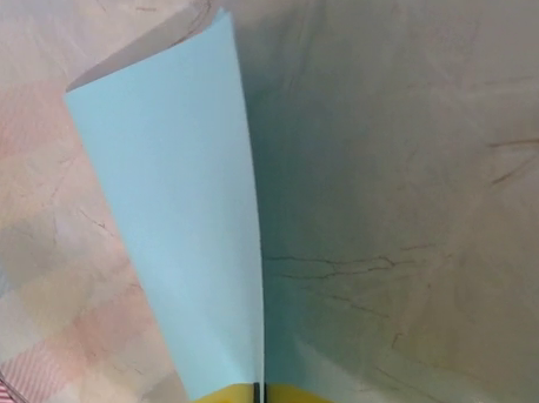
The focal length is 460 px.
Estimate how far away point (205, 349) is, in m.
0.14
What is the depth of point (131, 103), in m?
0.11
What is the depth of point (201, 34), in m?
0.08
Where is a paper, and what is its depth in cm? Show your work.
Position in the image: (162, 128)
Edge pixels: (147, 58), (263, 339)
Size in the image = sqrt((263 - 147)^2 + (339 - 58)^2) = 304 px
Physical size: about 7.0 cm
Distance from the camera = focal length * physical size / size in the image = 460 * 7.0 / 304 = 10.6 cm
